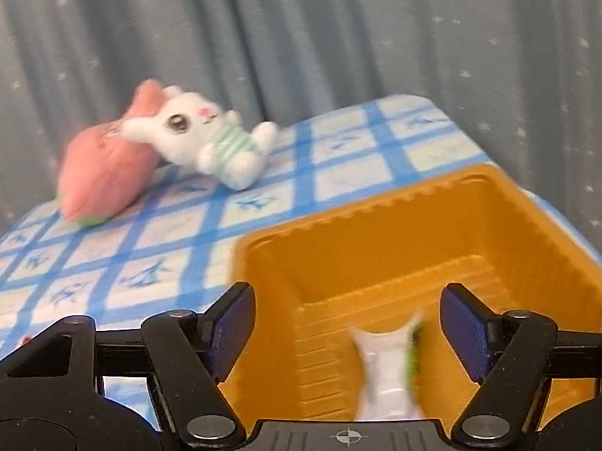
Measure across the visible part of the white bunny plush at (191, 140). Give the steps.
Real size ~ 9.8 cm
Endpoints: (180, 168), (209, 100)
Size in pixels = sqrt((209 - 180)**2 + (168 - 100)**2) = 74 px
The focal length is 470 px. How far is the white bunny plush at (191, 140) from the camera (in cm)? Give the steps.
Distance = focal length * real size / size in pixels = 470 * 9.8 / 74 = 62.2 cm
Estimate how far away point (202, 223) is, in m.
0.553
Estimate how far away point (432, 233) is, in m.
0.368
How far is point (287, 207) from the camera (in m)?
0.532
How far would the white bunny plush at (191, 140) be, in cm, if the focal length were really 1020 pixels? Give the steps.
Distance = focal length * real size / size in pixels = 1020 * 9.8 / 74 = 135.1 cm
